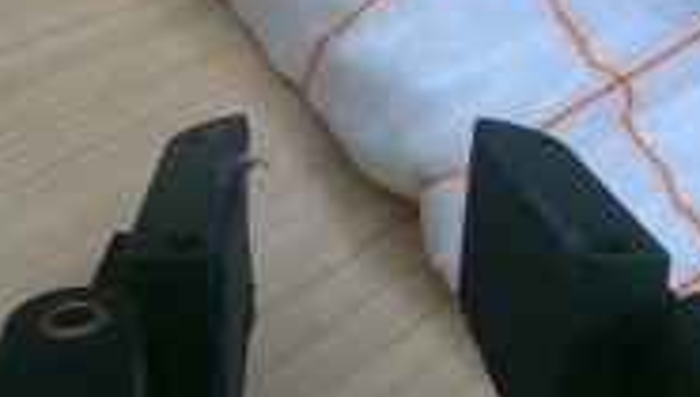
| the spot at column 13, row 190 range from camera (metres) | 0.161 |
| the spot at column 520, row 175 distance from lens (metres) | 0.091 |
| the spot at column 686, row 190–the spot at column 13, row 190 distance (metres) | 0.138 |
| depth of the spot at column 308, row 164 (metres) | 0.175 |
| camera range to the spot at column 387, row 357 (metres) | 0.156 |
